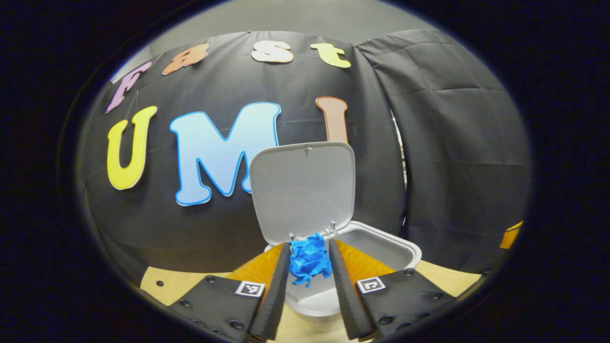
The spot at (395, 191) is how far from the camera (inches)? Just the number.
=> 24.7
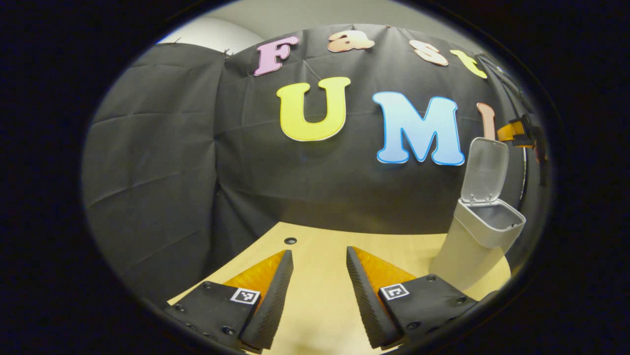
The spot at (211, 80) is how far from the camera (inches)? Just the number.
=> 25.4
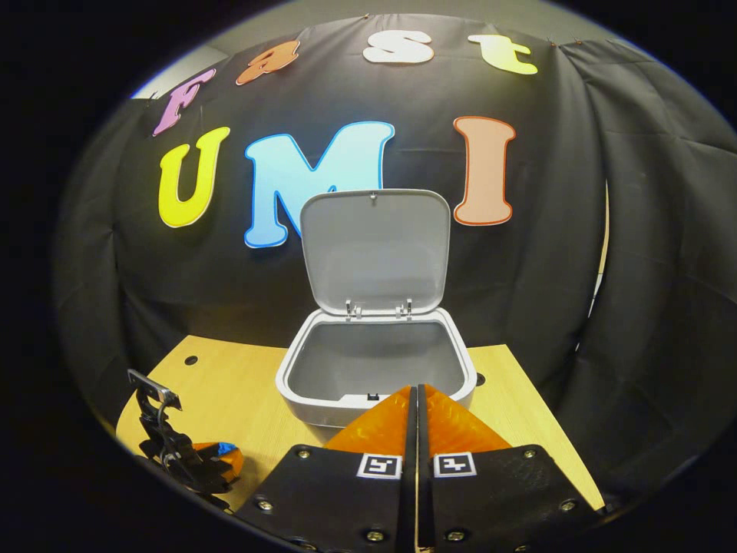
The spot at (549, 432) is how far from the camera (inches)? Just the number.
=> 10.7
